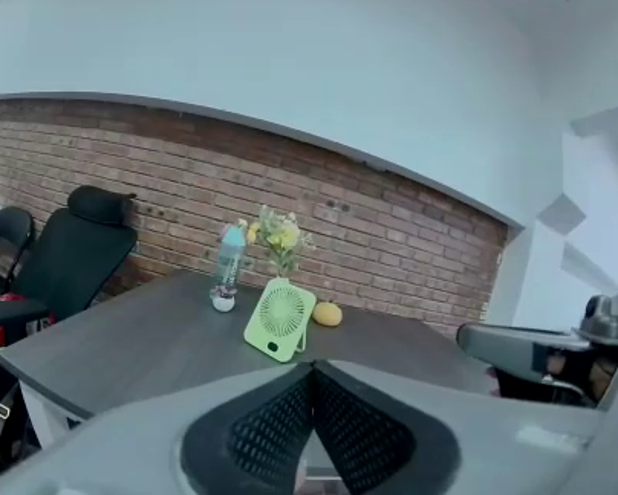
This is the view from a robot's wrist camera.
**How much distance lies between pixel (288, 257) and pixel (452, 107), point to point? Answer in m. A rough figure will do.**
1.09

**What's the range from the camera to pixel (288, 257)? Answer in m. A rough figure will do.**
0.76

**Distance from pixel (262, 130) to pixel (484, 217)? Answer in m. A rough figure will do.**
1.31

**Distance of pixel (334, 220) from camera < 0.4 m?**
No.

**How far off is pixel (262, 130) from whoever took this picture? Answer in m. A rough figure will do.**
0.98

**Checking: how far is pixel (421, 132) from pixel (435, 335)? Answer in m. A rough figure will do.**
0.93

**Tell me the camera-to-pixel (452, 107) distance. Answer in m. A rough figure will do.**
0.94

